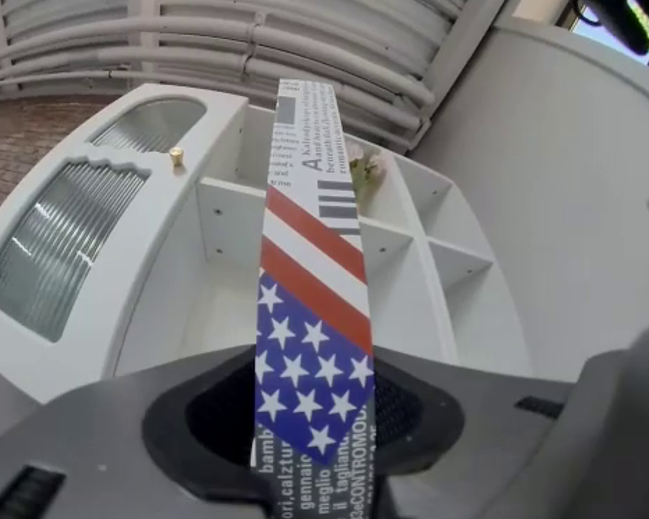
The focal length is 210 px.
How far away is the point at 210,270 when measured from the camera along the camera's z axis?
0.45 m

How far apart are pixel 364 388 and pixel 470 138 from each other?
4.442 ft

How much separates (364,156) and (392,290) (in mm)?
339

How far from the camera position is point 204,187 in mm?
279

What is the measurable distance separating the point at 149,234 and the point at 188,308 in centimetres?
24.2

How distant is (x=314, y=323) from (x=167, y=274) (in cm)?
26.9

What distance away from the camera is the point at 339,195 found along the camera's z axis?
10.0 cm

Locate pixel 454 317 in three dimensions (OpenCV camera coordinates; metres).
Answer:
(0.376, 0.174, 0.563)

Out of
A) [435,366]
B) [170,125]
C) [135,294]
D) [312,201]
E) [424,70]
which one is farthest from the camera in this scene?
[424,70]

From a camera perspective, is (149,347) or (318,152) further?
(149,347)

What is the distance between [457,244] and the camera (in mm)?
610

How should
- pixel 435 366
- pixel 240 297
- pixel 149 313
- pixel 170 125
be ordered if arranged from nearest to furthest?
pixel 435 366 → pixel 149 313 → pixel 170 125 → pixel 240 297

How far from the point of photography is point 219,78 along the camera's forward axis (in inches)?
31.67

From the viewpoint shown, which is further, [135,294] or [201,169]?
[201,169]

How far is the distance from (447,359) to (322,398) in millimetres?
297

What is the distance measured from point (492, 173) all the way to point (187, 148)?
1.18m

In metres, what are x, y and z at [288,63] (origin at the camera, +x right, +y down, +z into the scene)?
(-0.167, -1.046, 0.832)

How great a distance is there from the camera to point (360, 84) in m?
1.03

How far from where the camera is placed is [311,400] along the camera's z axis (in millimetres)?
69

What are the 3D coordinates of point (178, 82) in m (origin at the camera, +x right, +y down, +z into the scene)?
(-0.797, -0.976, 0.760)

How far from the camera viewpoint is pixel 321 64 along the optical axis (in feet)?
2.81

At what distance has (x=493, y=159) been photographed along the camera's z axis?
803 millimetres

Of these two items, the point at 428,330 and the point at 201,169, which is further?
the point at 428,330
